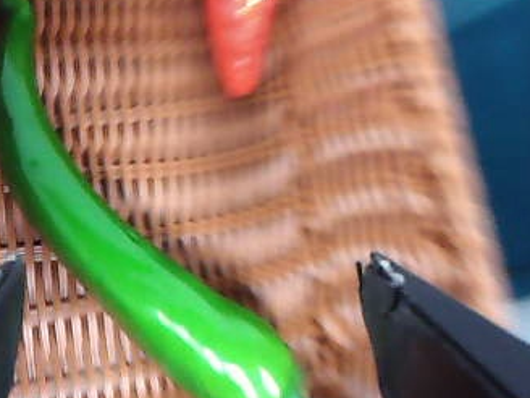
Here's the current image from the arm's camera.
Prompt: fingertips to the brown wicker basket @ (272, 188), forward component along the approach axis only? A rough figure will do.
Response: 14 cm

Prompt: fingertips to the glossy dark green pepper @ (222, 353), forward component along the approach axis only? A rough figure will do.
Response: 7 cm

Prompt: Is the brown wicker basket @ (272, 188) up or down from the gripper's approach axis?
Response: down

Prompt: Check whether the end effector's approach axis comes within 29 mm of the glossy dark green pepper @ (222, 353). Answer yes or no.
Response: no

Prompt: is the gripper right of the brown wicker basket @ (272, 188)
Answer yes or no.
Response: no

